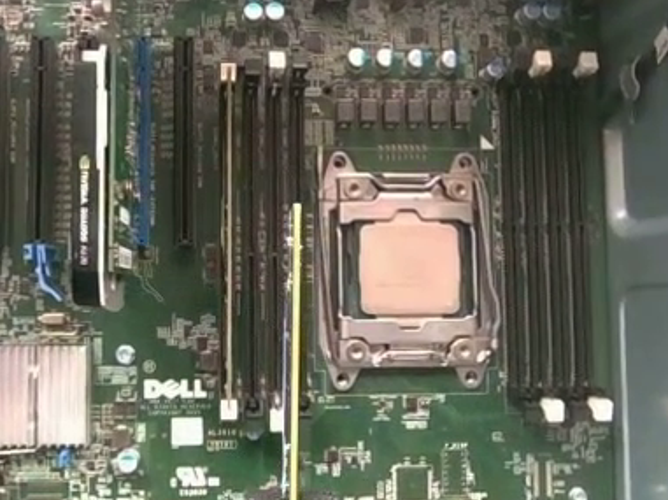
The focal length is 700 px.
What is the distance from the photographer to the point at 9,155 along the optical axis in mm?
284

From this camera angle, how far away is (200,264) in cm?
29.6

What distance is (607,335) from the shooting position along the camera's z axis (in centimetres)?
32.0

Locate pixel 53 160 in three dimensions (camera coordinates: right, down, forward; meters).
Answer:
(-0.119, -0.038, 0.284)

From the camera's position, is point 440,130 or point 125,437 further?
point 440,130

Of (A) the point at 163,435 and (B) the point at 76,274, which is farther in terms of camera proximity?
(A) the point at 163,435

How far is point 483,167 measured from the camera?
0.32 meters

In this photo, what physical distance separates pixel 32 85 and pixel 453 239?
19.2cm

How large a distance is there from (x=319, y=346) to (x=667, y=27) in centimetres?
18.6

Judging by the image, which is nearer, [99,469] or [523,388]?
[99,469]

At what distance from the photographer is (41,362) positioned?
273 mm

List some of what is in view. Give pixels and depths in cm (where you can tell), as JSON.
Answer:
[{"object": "socket", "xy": [411, 264], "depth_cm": 30.4}, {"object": "ram", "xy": [295, 351]}]

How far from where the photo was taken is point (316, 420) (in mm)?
299

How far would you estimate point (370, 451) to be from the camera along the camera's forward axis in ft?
0.99

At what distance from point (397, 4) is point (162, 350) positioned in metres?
0.18

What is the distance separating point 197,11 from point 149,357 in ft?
0.50

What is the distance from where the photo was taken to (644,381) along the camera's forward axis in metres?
0.30

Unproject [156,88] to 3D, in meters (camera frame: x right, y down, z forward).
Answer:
(-0.078, -0.071, 0.298)
